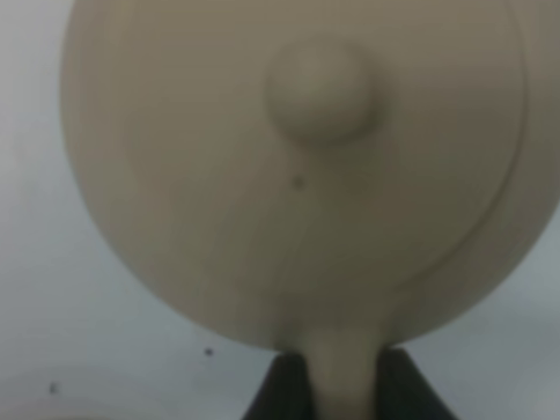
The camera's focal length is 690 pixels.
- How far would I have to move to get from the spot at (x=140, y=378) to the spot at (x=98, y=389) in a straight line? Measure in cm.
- 1.5 cm
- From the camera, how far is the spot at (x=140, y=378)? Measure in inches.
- 10.6 in
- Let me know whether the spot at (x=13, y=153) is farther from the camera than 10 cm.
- yes
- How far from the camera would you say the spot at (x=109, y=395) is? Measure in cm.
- 26.7 cm
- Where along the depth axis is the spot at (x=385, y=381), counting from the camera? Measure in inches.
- 4.0 in
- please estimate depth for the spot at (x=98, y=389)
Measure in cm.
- 26.6 cm
